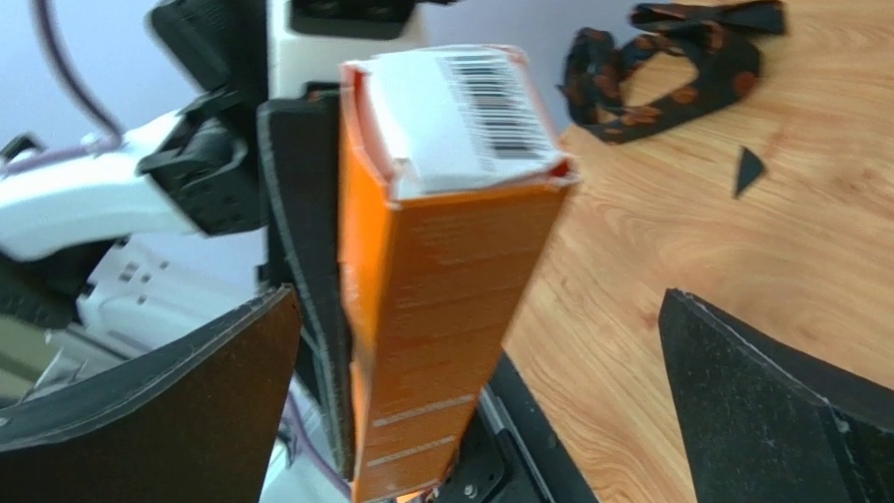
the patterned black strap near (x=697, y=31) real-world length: 24.4 centimetres.
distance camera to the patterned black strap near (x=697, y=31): 59.1 centimetres.
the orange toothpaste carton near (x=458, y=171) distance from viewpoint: 10.5 centimetres.
